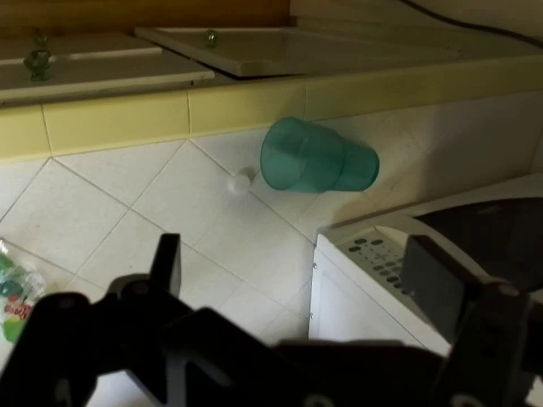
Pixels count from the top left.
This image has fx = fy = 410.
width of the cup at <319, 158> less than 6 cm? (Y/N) N.
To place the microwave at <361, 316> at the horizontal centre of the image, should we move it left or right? left
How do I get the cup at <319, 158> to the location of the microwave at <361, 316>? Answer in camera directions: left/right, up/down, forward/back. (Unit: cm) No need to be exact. right 8; down 20; forward 8
